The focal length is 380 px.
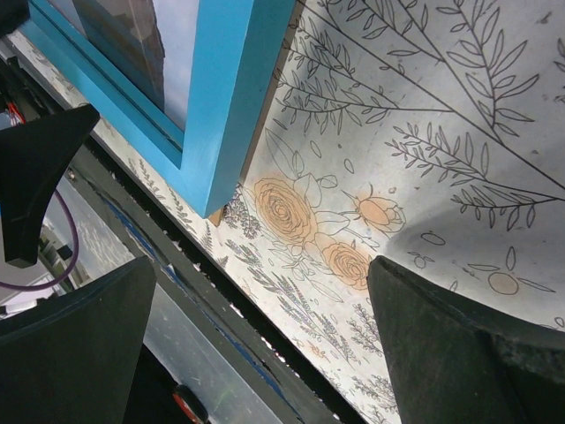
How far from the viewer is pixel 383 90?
0.120 meters

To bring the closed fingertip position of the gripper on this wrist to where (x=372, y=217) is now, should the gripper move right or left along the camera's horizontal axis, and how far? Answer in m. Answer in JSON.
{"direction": "right", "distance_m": 0.044}

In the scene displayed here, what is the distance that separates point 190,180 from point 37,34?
14.1cm

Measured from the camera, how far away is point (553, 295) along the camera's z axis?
120 mm

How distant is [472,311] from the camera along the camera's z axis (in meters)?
0.090

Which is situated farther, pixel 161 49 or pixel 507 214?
pixel 161 49

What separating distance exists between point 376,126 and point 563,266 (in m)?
0.068

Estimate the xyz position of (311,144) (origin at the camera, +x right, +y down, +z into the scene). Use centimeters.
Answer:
(1.1, -2.7, 15.3)

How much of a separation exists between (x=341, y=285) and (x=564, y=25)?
0.136m

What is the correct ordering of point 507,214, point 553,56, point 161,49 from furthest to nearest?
point 161,49 > point 507,214 > point 553,56

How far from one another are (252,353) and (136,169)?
0.618 feet

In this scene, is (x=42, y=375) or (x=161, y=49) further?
(x=161, y=49)

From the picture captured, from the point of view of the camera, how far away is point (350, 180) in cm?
14.9

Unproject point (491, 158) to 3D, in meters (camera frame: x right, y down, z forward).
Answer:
(0.058, -0.015, 0.110)

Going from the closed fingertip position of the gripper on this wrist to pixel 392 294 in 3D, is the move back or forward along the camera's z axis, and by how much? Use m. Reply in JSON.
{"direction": "back", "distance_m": 0.026}

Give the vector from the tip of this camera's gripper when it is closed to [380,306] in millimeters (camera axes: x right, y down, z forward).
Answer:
(43, 13, -14)

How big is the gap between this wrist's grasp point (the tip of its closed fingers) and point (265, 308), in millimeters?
129

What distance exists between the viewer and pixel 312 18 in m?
0.122

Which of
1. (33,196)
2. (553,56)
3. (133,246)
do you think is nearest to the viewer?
(553,56)

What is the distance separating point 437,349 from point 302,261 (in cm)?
11.5

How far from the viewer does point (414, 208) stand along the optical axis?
5.37 inches

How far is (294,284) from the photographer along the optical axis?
0.223 meters

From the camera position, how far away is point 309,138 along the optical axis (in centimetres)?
15.2

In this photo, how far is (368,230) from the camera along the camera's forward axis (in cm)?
15.8

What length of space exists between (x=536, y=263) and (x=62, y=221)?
0.712 metres

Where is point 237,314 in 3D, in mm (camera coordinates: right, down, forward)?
(-37, 83, 309)

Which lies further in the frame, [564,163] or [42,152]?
[42,152]
